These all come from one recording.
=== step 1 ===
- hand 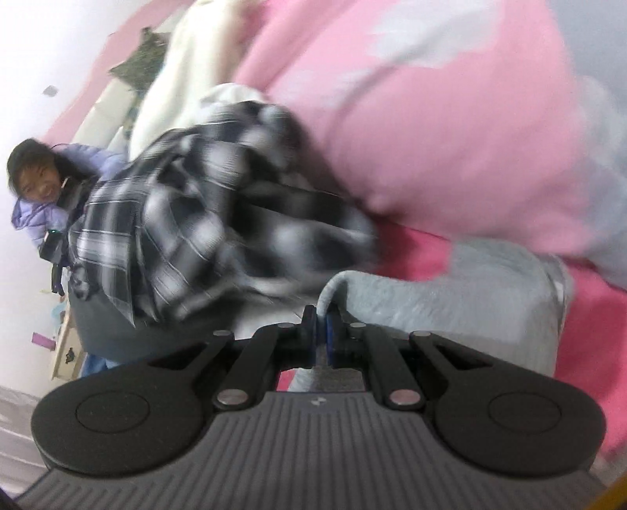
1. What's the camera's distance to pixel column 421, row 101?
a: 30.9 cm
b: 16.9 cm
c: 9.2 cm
b
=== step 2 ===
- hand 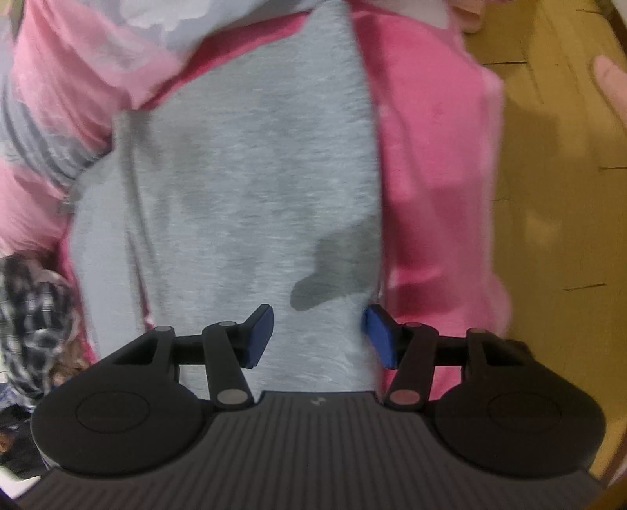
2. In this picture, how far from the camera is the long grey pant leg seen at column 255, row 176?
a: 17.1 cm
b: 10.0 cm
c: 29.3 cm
a
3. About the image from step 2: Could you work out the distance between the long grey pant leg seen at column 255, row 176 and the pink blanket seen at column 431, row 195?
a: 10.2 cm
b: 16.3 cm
a
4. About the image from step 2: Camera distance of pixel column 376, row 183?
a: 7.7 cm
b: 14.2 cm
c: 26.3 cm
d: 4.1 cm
b
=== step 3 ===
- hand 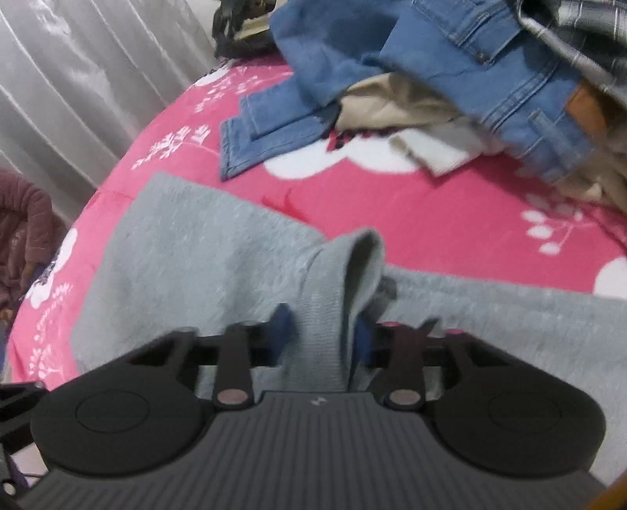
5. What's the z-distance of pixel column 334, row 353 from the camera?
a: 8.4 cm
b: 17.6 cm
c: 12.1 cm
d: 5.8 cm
c
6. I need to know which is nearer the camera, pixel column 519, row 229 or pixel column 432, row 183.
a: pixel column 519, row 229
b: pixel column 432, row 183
a
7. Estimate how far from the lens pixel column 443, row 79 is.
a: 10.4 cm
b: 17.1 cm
b
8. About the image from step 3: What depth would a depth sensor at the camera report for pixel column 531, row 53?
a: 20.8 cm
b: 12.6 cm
b
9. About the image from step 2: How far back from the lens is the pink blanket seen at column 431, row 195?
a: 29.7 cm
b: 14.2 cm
b
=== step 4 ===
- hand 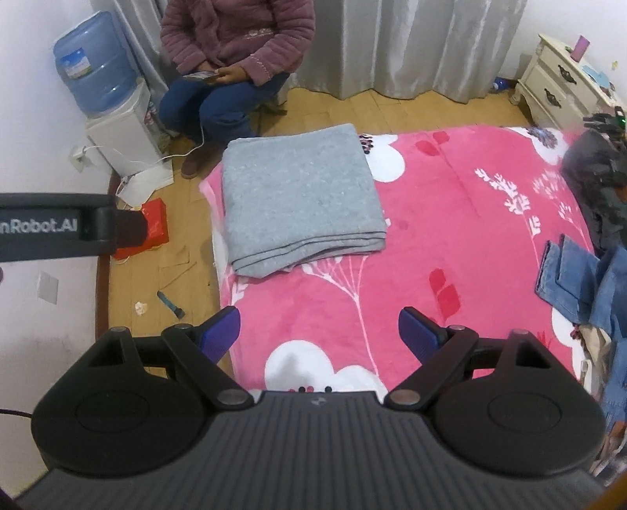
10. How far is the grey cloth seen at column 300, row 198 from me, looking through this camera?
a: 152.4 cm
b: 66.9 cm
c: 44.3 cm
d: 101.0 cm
c
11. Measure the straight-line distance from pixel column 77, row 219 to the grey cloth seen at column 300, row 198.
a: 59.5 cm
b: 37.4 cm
b
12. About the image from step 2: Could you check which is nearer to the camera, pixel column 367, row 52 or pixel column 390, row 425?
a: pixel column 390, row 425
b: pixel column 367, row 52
a
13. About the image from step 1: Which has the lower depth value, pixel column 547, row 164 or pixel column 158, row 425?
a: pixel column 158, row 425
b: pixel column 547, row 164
a
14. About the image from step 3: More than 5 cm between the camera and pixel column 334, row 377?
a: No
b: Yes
b
